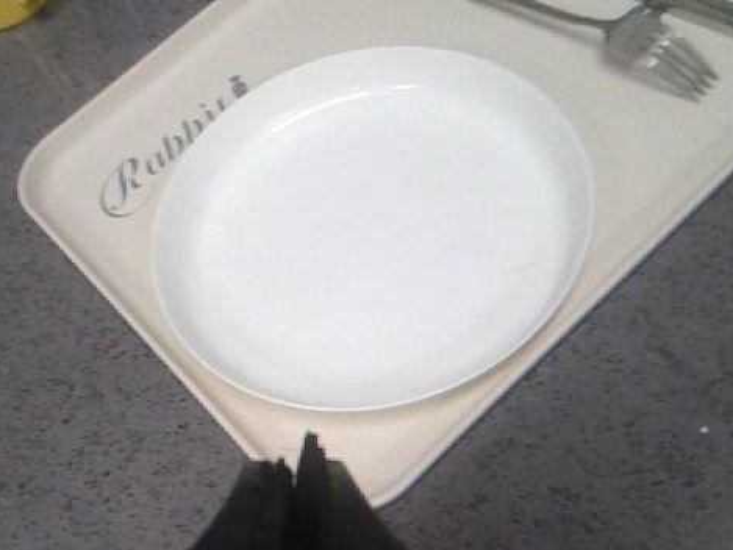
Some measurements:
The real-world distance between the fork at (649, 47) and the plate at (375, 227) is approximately 14.5 centimeters.
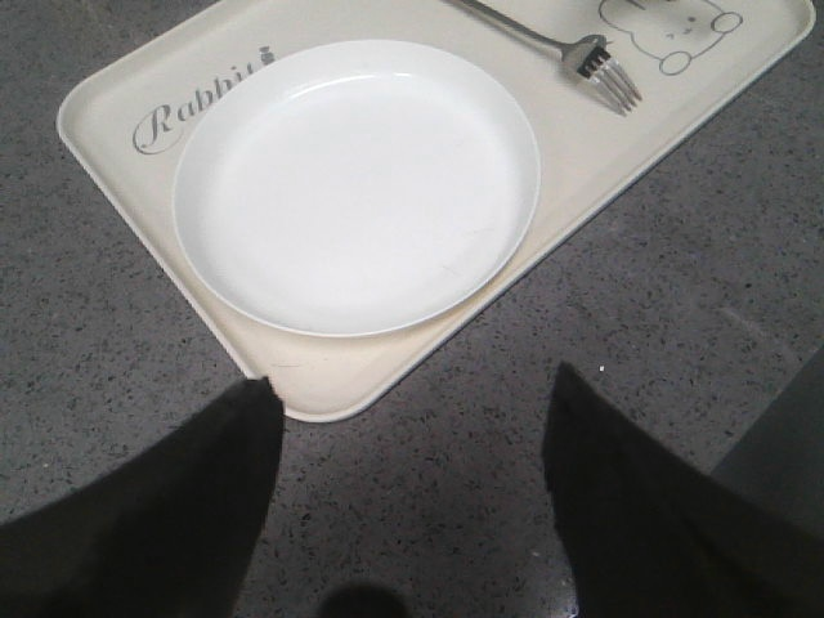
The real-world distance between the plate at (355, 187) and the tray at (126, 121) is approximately 15.1 centimeters.
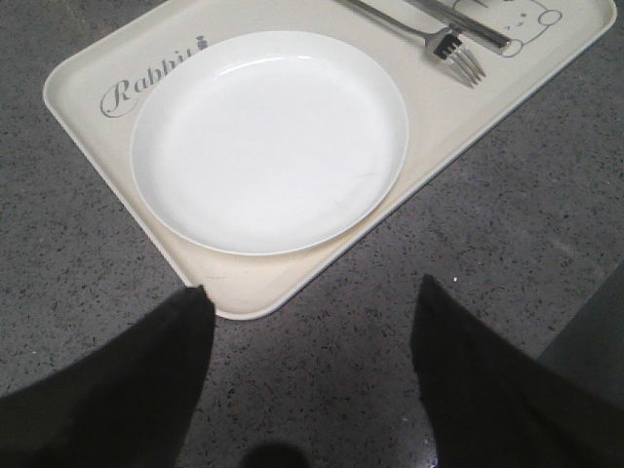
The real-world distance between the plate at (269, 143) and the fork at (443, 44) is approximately 14.6 centimeters.
